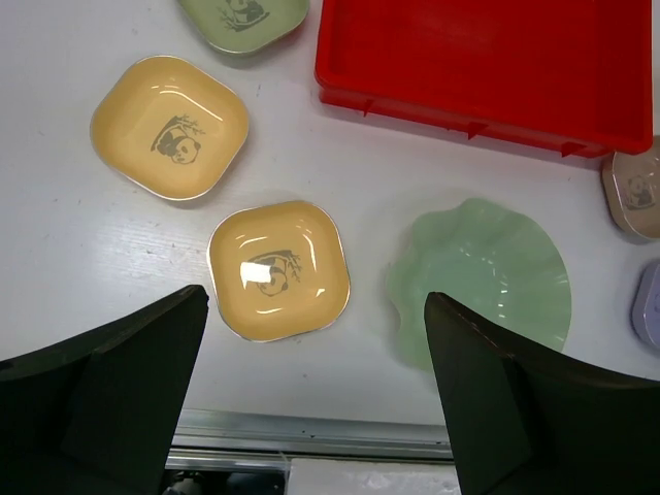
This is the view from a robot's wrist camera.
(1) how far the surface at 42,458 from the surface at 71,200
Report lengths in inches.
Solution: about 17.1in
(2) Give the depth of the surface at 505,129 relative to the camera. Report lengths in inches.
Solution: about 19.3in
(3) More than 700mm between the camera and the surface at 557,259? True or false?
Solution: false
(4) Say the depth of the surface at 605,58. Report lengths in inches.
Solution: about 22.6in
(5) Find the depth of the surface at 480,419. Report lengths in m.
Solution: about 0.094m
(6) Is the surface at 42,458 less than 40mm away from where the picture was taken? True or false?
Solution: false
